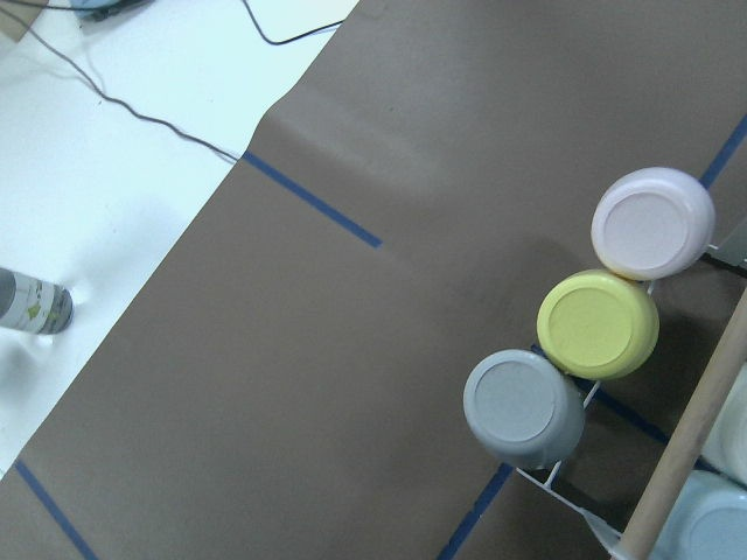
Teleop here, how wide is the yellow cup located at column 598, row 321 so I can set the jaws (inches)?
About 2.6 inches.
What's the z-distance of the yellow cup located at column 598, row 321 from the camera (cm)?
About 30.7 centimeters.
